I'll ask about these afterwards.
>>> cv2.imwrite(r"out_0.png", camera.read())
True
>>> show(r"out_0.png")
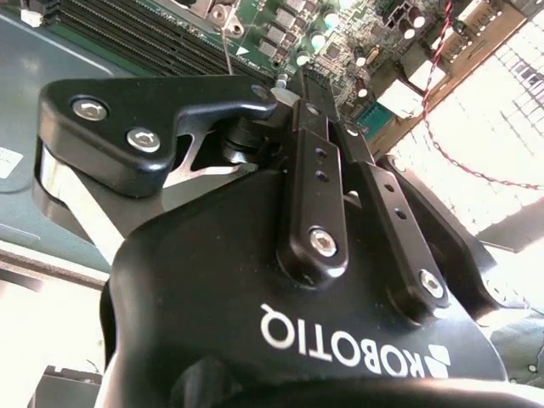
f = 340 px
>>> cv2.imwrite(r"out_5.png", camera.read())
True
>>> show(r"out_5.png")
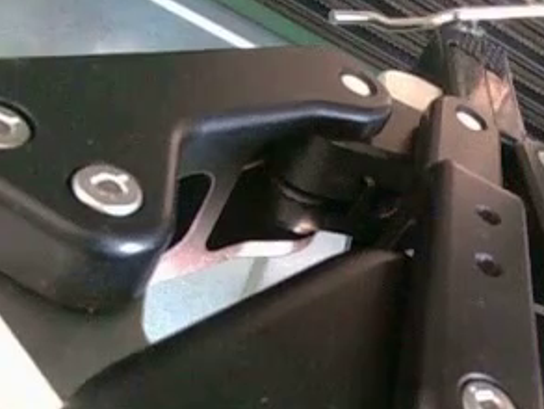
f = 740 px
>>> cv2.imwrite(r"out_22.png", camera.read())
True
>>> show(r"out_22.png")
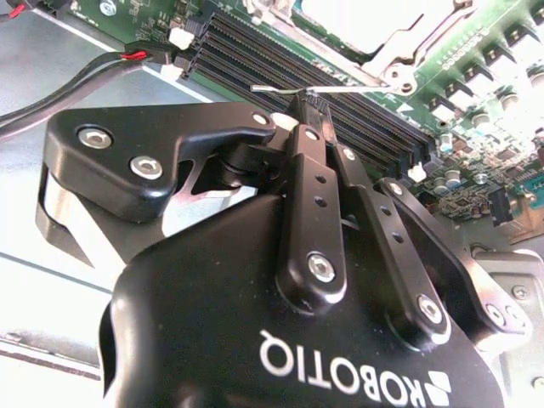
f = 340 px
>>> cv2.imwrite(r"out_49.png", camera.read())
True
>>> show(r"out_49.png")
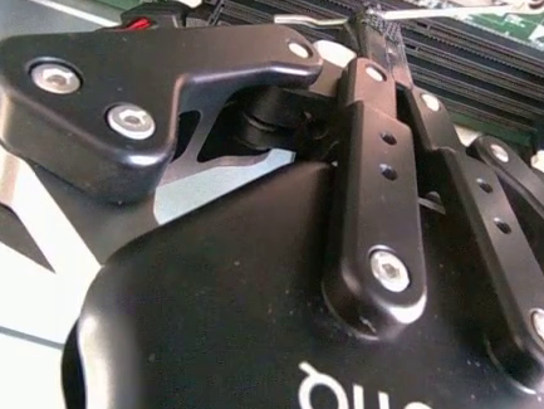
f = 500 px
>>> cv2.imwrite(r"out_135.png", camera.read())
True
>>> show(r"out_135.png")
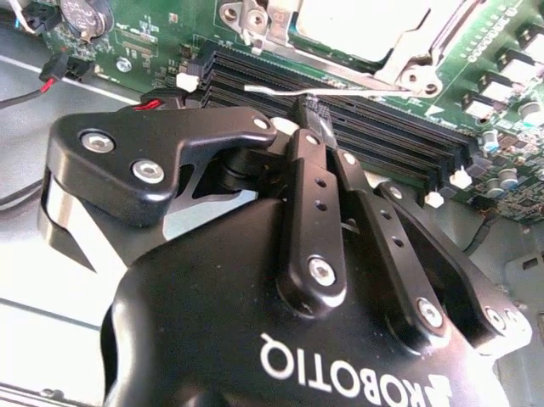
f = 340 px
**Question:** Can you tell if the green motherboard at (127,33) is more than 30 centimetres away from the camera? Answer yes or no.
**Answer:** no

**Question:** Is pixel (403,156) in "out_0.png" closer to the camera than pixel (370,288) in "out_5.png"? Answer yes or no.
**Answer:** no

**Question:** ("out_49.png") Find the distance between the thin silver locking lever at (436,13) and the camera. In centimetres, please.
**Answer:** 15.7 centimetres

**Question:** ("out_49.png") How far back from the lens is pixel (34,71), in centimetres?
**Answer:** 7.1 centimetres

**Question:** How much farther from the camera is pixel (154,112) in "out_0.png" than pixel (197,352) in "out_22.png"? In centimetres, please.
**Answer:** 3.1 centimetres

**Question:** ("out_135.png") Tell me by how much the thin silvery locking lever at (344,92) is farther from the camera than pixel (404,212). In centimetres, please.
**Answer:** 5.5 centimetres

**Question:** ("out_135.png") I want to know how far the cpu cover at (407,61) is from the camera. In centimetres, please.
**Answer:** 13.6 centimetres

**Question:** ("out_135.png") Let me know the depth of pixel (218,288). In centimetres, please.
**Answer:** 5.8 centimetres

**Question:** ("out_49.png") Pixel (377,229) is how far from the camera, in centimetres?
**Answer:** 6.8 centimetres

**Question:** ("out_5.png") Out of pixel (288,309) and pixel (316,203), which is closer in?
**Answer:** pixel (288,309)

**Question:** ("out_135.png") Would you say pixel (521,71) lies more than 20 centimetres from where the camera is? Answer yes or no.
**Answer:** no

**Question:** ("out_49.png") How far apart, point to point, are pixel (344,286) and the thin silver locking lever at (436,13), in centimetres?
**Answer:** 12.9 centimetres

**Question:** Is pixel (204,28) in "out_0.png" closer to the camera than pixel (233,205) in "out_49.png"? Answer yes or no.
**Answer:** no

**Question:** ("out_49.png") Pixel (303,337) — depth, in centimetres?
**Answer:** 5.8 centimetres

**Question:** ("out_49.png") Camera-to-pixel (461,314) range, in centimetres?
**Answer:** 6.9 centimetres

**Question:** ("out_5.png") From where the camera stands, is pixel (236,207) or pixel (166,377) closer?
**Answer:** pixel (166,377)

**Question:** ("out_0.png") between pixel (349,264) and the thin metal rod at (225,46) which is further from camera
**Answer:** the thin metal rod at (225,46)

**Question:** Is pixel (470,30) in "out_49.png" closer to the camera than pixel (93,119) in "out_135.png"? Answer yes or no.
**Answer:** no

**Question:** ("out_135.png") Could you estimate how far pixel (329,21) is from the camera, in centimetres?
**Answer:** 12.8 centimetres

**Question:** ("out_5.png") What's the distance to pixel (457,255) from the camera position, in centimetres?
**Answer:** 7.6 centimetres

